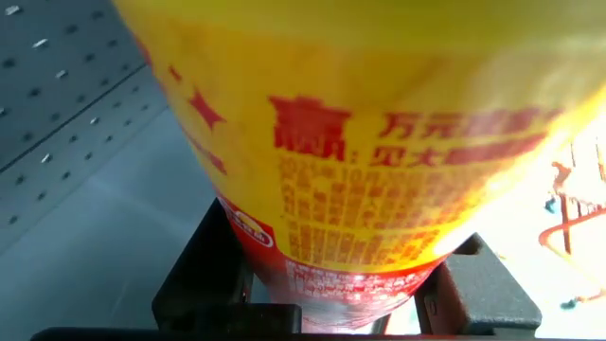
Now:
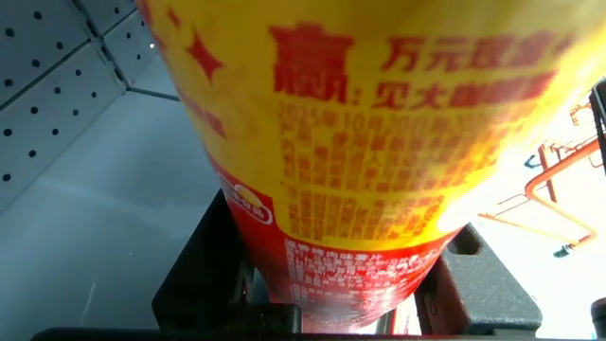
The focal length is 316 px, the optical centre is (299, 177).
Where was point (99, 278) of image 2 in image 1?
[130, 290]
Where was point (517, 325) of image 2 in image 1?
on the gripper
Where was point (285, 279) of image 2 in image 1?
on the gripper
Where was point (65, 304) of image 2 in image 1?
[101, 308]
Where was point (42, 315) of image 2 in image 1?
[83, 314]
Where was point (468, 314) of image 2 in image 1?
on the gripper
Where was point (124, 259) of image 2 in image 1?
[152, 276]
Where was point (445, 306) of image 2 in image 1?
on the gripper
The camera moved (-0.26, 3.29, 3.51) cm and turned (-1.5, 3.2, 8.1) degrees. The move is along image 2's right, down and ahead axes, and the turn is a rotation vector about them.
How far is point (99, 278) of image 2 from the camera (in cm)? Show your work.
Same point in image 1: (130, 290)
Lens distortion: small
Corrected for the turn = (130, 290) rotated by (1.5, -3.2, -8.1) degrees = (126, 308)
Shift in y = 308 − 278 = 30 px
Pixels from centre = 308 − 177 = 131 px
Depth = (focal length × move down − pixels from centre × move ahead) / shift = (316 × 3.29 − 131 × 3.51) / 30 = (1039.64 − 459.81) / 30 = 579.83 / 30 = 19.3 cm
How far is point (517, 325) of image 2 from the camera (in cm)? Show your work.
Same point in image 1: it moves with the camera, so can't triangulate
Depth ≈ 6.5 cm
